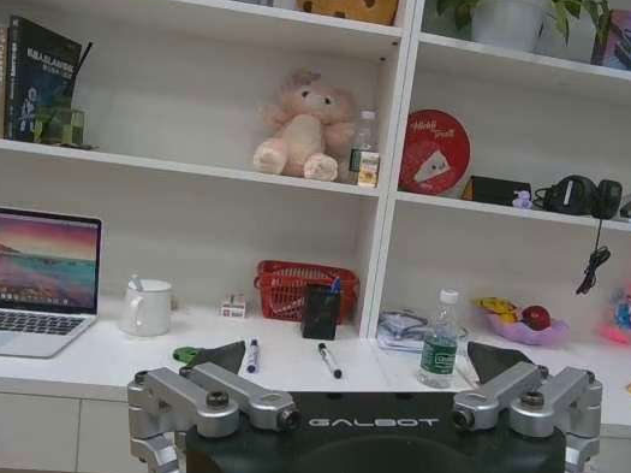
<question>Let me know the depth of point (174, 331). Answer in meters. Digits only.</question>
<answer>0.991</answer>
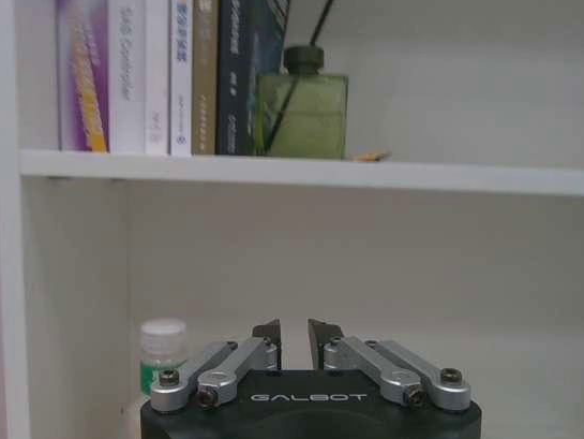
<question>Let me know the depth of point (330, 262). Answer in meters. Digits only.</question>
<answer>0.565</answer>
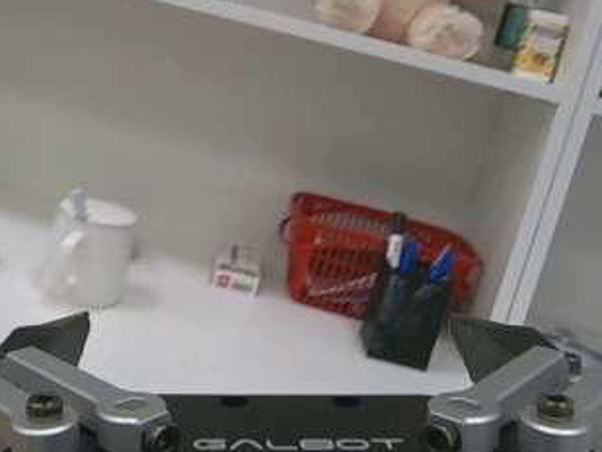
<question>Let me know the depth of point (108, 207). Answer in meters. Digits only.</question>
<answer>0.836</answer>
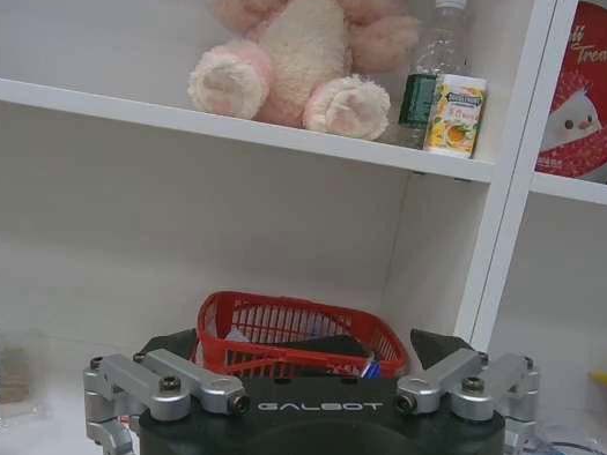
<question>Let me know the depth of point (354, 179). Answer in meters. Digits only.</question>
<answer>0.656</answer>
